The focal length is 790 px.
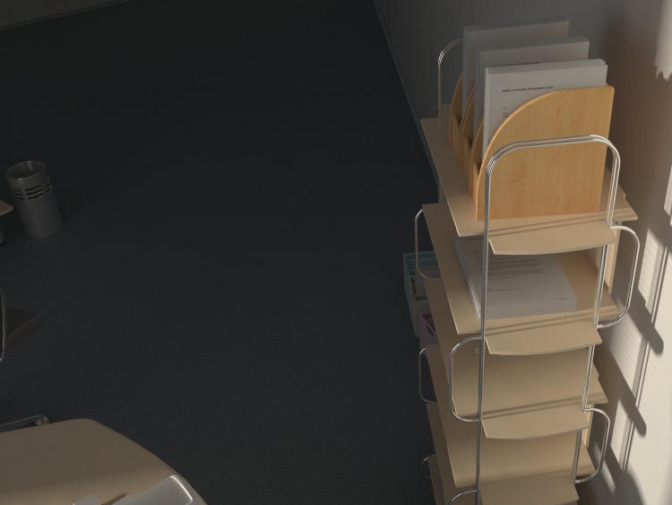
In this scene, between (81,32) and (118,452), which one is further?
(81,32)

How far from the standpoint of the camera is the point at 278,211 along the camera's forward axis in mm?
4447

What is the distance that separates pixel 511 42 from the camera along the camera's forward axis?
5.16 ft

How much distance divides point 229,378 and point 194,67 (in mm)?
3813

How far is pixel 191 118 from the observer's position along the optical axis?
5.63 metres

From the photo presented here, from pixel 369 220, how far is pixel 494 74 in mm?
2850

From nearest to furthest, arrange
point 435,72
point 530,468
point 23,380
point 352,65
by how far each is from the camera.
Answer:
point 530,468, point 23,380, point 435,72, point 352,65

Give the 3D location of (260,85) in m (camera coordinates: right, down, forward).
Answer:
(-0.57, -1.26, 6.04)

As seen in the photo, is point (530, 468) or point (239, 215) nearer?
point (530, 468)

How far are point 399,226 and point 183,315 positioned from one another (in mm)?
1240

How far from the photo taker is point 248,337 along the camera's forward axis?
3.53m

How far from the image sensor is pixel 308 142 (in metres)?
5.16

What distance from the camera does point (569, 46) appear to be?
1548 millimetres

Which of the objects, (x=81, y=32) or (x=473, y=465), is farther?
(x=81, y=32)

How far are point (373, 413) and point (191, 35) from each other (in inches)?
199

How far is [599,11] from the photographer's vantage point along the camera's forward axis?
1861 millimetres

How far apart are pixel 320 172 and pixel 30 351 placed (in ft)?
6.55

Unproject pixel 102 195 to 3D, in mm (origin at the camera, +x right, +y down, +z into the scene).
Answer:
(-1398, -342, 4776)

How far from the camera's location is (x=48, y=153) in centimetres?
533

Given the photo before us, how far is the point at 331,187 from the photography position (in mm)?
4622

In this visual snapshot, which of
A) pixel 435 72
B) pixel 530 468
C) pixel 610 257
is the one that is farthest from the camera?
pixel 435 72

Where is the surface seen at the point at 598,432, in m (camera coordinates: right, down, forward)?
(0.71, 0.49, 2.15)

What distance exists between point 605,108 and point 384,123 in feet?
12.8
